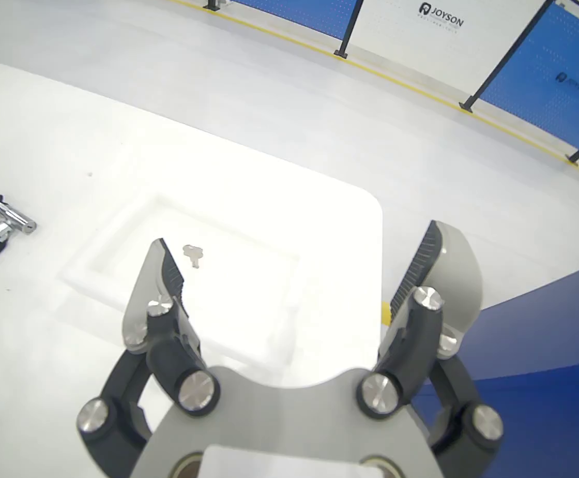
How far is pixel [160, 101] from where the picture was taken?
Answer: 1532 millimetres
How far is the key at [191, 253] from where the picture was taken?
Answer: 334 millimetres
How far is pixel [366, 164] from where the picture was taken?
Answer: 1731 millimetres
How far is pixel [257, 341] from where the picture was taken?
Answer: 306 millimetres
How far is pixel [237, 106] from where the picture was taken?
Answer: 1702 millimetres
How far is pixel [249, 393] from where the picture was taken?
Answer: 61 millimetres
